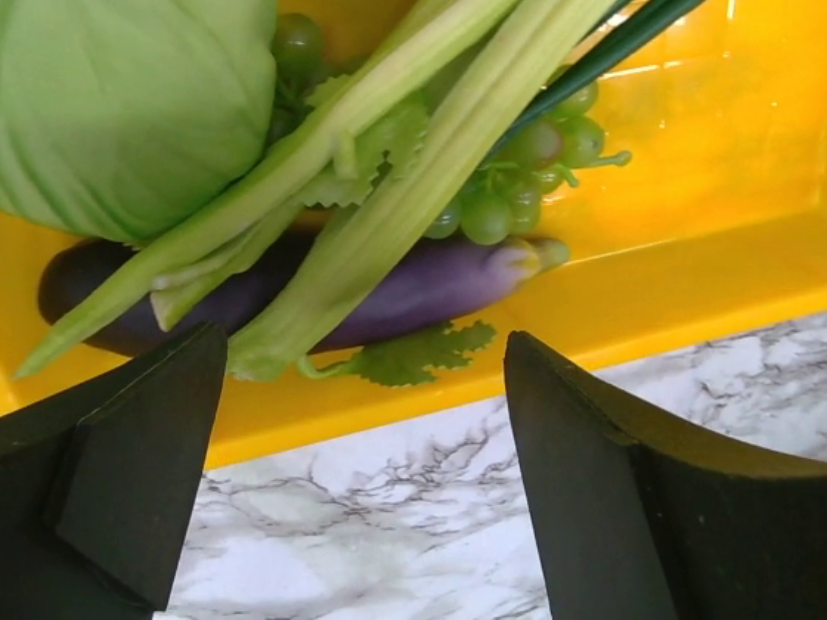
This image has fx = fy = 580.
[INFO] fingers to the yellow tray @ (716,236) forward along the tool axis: 10.7 cm
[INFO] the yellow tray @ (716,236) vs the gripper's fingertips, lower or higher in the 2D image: higher
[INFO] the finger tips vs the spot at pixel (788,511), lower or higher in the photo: higher
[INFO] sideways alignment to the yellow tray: right: 16.4 cm
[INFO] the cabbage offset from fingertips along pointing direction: 3.1 cm
